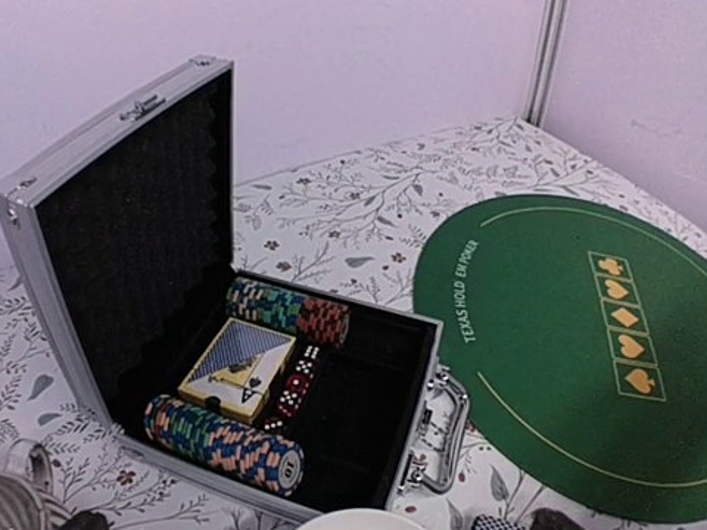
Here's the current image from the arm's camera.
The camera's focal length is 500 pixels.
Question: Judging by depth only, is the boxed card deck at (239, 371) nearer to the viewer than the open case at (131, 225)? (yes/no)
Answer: no

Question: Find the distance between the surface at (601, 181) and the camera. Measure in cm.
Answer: Somewhere near 74.6 cm.

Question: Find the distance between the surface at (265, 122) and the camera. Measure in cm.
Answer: That's 62.7 cm.

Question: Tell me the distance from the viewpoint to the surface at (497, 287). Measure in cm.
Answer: Depth: 52.7 cm.

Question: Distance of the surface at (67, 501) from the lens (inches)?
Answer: The surface at (67, 501) sits about 12.0 in away.

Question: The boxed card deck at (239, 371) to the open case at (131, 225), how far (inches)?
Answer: Estimated: 6.0 in.

